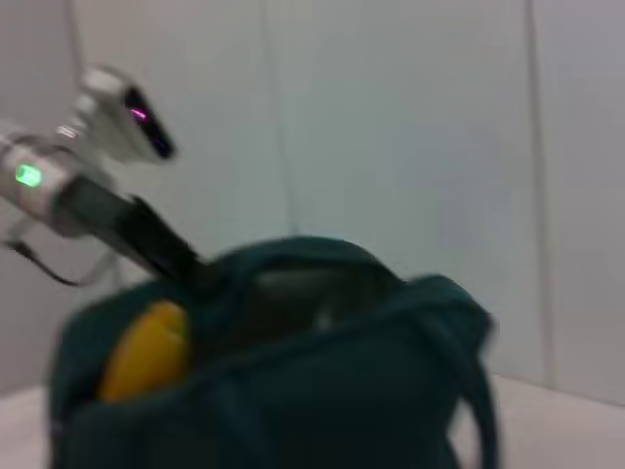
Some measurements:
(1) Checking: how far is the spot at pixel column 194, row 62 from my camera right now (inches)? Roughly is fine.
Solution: 35 in.
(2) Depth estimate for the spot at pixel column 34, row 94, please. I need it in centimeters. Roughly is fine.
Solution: 130 cm.
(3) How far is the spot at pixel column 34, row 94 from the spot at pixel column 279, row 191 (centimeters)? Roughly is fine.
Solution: 79 cm.
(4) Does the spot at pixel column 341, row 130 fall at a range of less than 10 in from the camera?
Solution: Nope.
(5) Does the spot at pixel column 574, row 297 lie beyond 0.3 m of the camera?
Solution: Yep.
